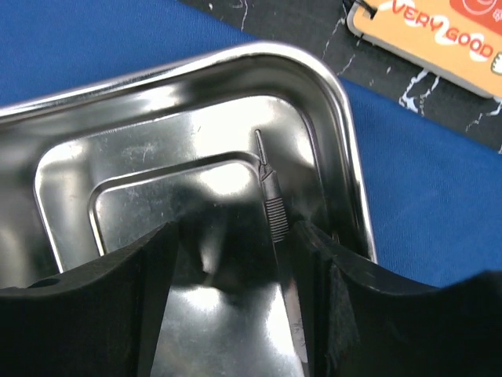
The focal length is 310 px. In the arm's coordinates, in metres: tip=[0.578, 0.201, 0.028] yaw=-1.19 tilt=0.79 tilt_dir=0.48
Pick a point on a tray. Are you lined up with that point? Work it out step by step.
Tray: at (114, 159)
Spot straight below the gripper: (235, 224)
Gap right in the picture ≈ -0.061 m
Gap up in the picture ≈ 0.032 m
Picture right, in the arm's axes = (cos(yaw), sin(yaw)) = (cos(-1.19), sin(-1.19)) = (0.372, -0.928)
Picture up, in the arm's axes = (-sin(yaw), cos(yaw)) = (0.928, 0.372)
Move = gap right * picture right + gap up * picture up = -0.061 * (0.372, -0.928) + 0.032 * (0.928, 0.372) = (0.007, 0.069) m
Goal = tip + move = (0.578, 0.201) + (0.007, 0.069) = (0.585, 0.270) m
Length of the move = sqrt(0.007^2 + 0.069^2) = 0.069 m
Lined up (within 0.02 m)? 0.069 >= 0.02, so no
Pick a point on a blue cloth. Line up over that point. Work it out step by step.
Blue cloth: at (434, 182)
Spot straight below the gripper: (235, 224)
Gap right in the picture ≈ 0.093 m
Gap up in the picture ≈ 0.022 m
Picture right, in the arm's axes = (cos(yaw), sin(yaw)) = (cos(-1.19), sin(-1.19)) = (0.372, -0.928)
Picture up, in the arm's axes = (-sin(yaw), cos(yaw)) = (0.928, 0.372)
Move = gap right * picture right + gap up * picture up = 0.093 * (0.372, -0.928) + 0.022 * (0.928, 0.372) = (0.055, -0.078) m
Goal = tip + move = (0.578, 0.201) + (0.055, -0.078) = (0.633, 0.123) m
Length of the move = sqrt(0.055^2 + (-0.078)^2) = 0.095 m
Lined up to begin with (within 0.02 m)? 0.095 >= 0.02, so no
